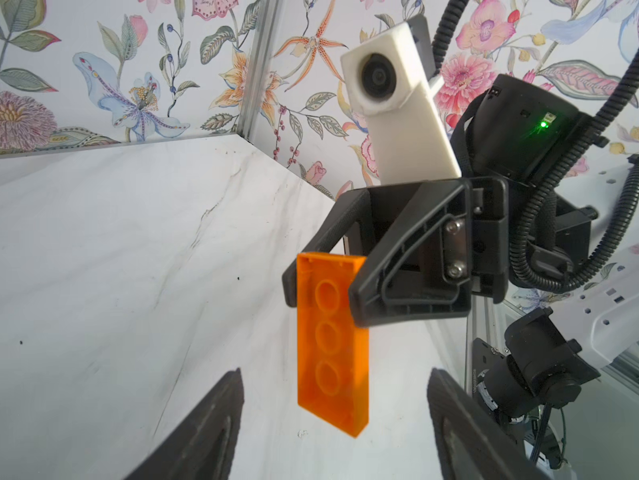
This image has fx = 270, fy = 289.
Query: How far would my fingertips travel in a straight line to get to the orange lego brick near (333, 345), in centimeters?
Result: About 1.3 centimeters.
